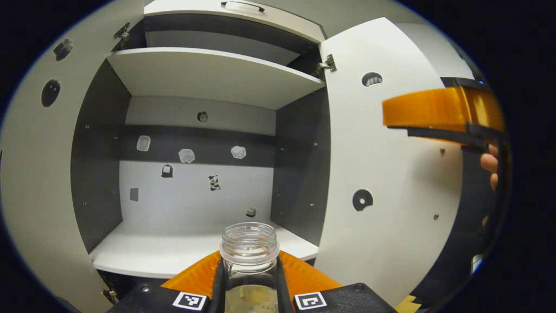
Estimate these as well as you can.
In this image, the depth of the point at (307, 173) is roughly 40.9 centimeters.
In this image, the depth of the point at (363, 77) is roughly 27.0 centimeters.
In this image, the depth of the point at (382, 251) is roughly 19.3 centimeters.
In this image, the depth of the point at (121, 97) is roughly 28.2 centimeters.
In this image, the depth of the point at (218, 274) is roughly 8.4 centimeters.
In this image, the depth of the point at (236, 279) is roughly 8.7 centimeters.
